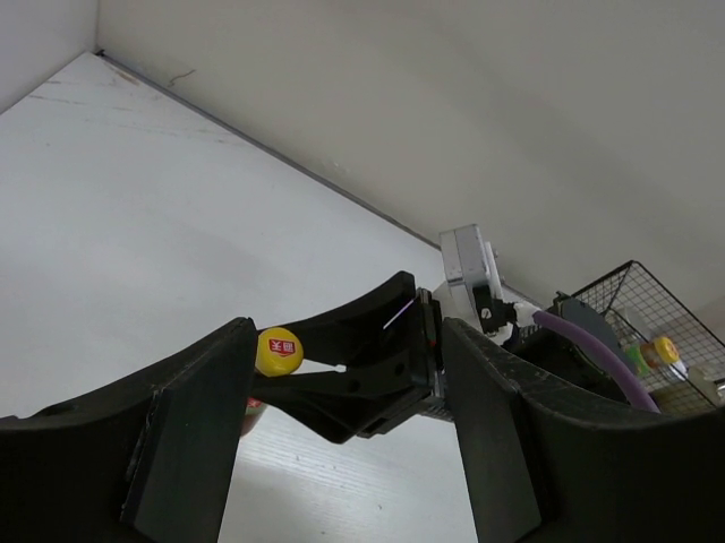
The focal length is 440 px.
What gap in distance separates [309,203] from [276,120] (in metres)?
0.132

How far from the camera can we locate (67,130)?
0.499m

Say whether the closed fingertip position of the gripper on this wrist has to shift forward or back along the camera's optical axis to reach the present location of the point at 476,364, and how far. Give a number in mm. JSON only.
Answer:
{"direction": "back", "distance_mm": 46}

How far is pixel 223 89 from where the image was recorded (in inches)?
24.73

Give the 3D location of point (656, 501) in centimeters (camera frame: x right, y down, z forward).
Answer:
(3.0, 2.3, 4.6)

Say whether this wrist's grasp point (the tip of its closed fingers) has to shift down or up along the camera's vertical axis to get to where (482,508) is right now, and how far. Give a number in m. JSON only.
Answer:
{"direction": "down", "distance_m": 0.037}

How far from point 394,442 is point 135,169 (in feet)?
1.468

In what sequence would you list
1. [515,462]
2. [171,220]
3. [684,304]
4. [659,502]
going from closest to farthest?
[659,502], [515,462], [171,220], [684,304]

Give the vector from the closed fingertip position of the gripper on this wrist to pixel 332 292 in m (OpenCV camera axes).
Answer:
(-0.038, 0.003, 0.442)

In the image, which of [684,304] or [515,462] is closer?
[515,462]

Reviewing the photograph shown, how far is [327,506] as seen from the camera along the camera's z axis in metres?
0.439

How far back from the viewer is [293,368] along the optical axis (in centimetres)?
28.7

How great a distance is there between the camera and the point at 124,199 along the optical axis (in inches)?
19.39

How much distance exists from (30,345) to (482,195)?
0.626 m

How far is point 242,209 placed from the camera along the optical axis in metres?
0.581

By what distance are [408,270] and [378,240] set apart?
0.222 ft

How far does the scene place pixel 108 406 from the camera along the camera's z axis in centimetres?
7.5

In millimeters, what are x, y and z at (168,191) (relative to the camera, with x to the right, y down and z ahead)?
(-238, -104, 531)

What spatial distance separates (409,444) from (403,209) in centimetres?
39.3

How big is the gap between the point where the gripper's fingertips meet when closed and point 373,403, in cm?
12.9

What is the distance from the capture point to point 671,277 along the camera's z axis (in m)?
0.832

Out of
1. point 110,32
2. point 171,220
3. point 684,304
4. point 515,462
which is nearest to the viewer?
point 515,462

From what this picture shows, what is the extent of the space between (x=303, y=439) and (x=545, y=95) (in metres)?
0.535

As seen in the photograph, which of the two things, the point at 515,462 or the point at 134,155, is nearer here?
the point at 515,462

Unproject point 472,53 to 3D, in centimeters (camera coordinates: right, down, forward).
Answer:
(13.7, -28.7, 56.3)

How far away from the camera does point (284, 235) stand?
598 millimetres
